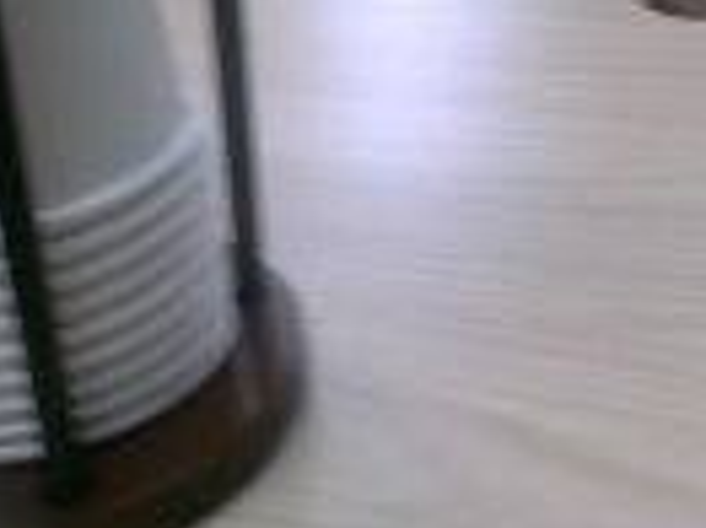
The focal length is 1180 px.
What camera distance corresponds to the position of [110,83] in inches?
7.19

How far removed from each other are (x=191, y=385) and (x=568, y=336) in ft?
0.259

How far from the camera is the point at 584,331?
242 mm

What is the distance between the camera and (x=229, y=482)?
200 millimetres

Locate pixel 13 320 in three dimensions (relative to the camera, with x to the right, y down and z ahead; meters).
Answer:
(-0.051, 0.009, 0.174)

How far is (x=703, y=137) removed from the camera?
320 mm

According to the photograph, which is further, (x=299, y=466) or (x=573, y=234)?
(x=573, y=234)

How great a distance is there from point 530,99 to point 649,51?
5.3cm

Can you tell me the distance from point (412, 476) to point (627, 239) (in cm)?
9.7

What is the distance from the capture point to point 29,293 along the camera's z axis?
171 millimetres

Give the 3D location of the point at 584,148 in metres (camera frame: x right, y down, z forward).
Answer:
(0.062, -0.031, 0.319)

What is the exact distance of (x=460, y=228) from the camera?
28.4 centimetres

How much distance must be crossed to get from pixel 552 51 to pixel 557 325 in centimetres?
16.6

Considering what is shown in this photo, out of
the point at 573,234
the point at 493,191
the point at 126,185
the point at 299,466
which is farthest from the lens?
the point at 493,191

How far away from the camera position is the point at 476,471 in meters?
0.205

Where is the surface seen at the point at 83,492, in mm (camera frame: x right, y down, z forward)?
(-44, 38, 188)

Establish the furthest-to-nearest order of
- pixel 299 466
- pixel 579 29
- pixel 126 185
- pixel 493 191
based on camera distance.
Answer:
pixel 579 29, pixel 493 191, pixel 299 466, pixel 126 185

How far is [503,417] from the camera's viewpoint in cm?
21.9

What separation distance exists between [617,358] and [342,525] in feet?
0.230

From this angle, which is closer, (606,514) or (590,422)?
(606,514)

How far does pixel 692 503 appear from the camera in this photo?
19.4 cm

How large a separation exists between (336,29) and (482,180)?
5.45 inches
